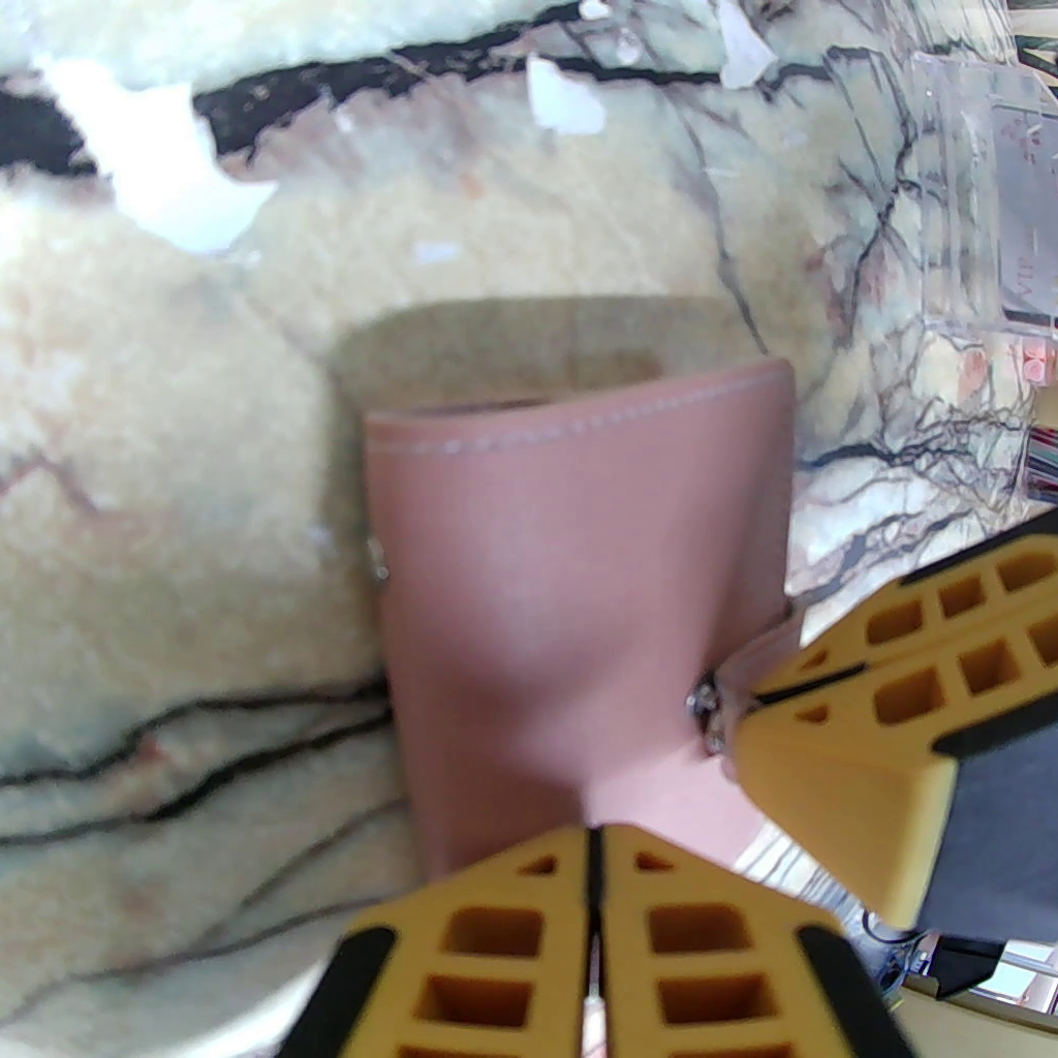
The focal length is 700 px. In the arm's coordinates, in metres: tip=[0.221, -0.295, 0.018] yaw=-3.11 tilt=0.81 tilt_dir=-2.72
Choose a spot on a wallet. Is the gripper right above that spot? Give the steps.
Wallet: pixel (574, 558)
Spot straight below the gripper: (503, 792)
Offset right in the image ≈ -0.003 m
Offset up in the image ≈ 0.042 m
Image right, in the arm's axes = (cos(yaw), sin(yaw)) = (cos(-3.11), sin(-3.11)) = (-1.000, -0.032)
Image up, in the arm's axes = (-sin(yaw), cos(yaw)) = (0.032, -1.000)
Move = offset right × image right + offset up × image up = -0.003 × (-1.000, -0.032) + 0.042 × (0.032, -1.000) = (0.004, -0.042) m
Goal = tip + move = (0.221, -0.295) + (0.004, -0.042) = (0.225, -0.337) m
Length of the move = √(0.004² + (-0.042)²) = 0.042 m
Lined up (within 0.02 m)? 0.042 ≥ 0.02, so no
